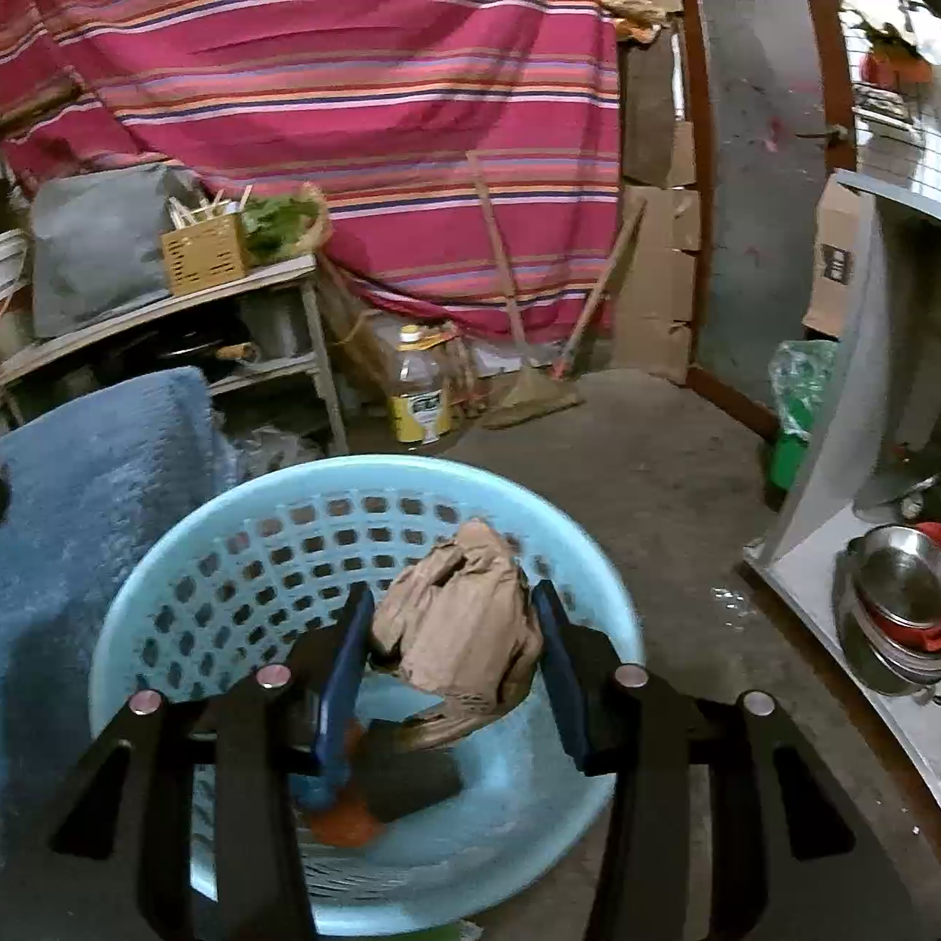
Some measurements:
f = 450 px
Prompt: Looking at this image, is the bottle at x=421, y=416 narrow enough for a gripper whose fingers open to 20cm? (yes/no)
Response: yes

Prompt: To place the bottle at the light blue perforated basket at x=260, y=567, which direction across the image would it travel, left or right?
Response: left

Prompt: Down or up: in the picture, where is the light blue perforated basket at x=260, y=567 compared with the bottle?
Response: down

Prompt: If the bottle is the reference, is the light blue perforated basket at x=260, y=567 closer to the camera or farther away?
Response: closer

